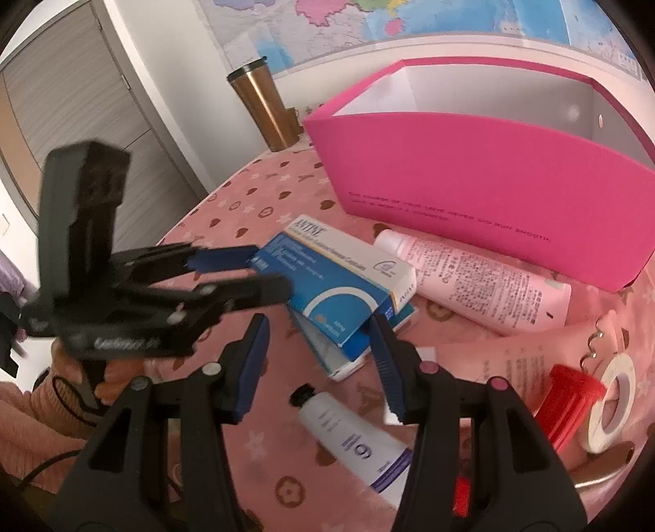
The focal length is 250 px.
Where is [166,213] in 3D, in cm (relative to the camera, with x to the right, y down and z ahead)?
(-85.4, -24.4, 122.1)

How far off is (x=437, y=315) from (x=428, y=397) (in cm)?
9.6

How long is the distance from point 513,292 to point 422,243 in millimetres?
70

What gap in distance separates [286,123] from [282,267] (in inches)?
15.64

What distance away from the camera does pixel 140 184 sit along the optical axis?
1.061 meters

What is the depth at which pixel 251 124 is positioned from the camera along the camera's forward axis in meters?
0.733

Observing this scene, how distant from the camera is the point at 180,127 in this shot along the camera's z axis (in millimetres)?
1092

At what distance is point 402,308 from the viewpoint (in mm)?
143

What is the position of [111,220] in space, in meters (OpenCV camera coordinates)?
(-0.141, -0.025, 0.128)

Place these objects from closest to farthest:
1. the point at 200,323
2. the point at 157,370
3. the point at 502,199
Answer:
the point at 200,323, the point at 502,199, the point at 157,370

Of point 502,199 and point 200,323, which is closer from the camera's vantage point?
point 200,323

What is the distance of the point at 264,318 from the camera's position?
109mm

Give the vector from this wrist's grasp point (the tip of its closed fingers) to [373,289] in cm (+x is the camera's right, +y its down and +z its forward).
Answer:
(2.8, -2.0, 0.1)

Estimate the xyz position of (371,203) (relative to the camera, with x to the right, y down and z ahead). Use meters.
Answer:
(0.047, -0.047, 0.212)

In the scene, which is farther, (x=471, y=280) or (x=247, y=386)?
(x=471, y=280)

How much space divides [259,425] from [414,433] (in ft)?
0.318

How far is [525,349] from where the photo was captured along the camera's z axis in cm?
8.8

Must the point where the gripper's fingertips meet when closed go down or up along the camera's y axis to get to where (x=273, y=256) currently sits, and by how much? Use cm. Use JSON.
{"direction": "up", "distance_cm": 3.7}

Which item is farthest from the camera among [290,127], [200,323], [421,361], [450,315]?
[290,127]

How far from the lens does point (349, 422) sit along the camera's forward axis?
0.109 m

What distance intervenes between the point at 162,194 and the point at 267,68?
1106 millimetres

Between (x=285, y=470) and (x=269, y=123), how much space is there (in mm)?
514

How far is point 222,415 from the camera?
62 mm

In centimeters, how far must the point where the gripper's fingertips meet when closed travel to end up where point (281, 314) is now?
7.3

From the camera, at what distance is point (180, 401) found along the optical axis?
61 millimetres

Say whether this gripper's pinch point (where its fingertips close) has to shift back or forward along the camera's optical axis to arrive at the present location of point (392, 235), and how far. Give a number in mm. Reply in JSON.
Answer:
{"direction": "forward", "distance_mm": 37}

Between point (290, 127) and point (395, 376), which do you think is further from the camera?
point (290, 127)
